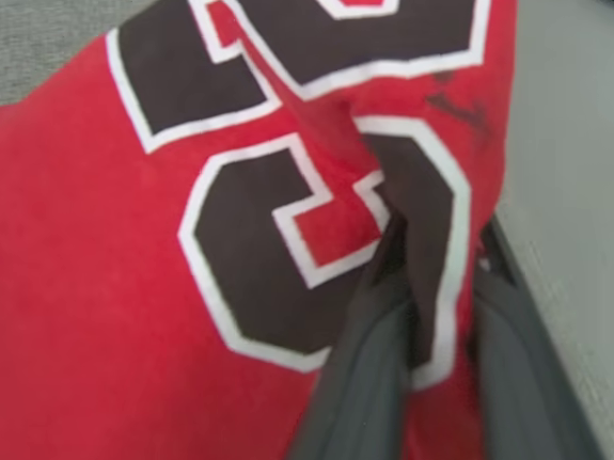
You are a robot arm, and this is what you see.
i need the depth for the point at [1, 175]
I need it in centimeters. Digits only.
18.3

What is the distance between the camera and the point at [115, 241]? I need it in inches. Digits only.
6.6

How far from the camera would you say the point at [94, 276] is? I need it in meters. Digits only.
0.169

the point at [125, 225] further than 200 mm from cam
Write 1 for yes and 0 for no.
0

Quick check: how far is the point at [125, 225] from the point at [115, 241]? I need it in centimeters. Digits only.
0.6

